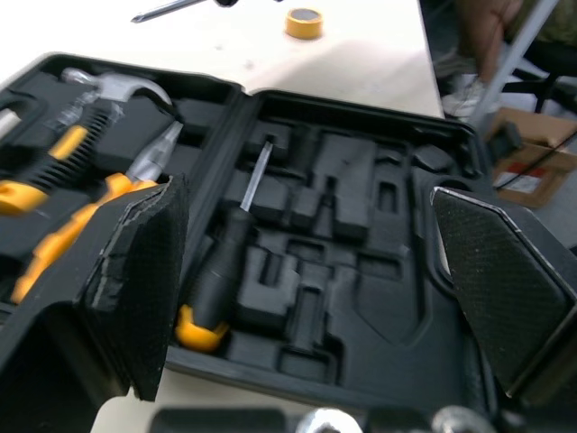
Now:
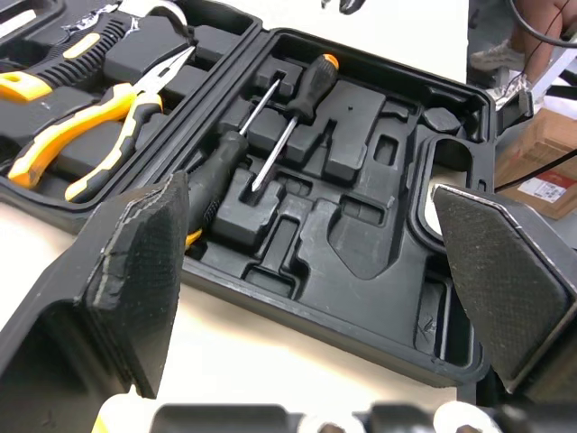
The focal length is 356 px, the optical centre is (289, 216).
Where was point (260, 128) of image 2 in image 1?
[262, 199]
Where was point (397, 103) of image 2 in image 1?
[386, 146]
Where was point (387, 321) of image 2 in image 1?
[433, 388]
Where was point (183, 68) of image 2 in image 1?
[176, 149]
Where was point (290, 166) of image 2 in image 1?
[299, 232]
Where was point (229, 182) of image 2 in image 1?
[243, 263]
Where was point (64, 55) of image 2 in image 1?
[54, 156]
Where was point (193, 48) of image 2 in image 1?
[181, 125]
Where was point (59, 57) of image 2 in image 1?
[50, 159]
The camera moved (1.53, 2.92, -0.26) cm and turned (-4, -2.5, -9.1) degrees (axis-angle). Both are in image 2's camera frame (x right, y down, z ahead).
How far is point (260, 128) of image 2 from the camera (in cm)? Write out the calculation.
Same point in image 1: (262, 199)
Lens distortion: small
With the camera's turn undone = (262, 199) rotated by (4, 2.5, 9.1) degrees = (282, 171)
Parallax in y = 171 - 128 = 43 px
Pixels from centre = 171 - 216 = -45 px
Depth = (focal length · move down - pixels from centre · move ahead) / parallax = (356 · 2.92 - (-45) · (-0.26)) / 43 = (1039.52 - 11.7) / 43 = 1027.82 / 43 = 23.9 cm
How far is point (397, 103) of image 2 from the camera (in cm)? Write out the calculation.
Same point in image 1: (386, 146)
Lens distortion: small
With the camera's turn undone = (386, 146) rotated by (4, 2.5, 9.1) degrees = (417, 137)
Parallax in y = 137 - 103 = 34 px
Pixels from centre = 137 - 216 = -79 px
Depth = (focal length · move down - pixels from centre · move ahead) / parallax = (356 · 2.92 - (-79) · (-0.26)) / 34 = (1039.52 - 20.54) / 34 = 1018.98 / 34 = 30.0 cm
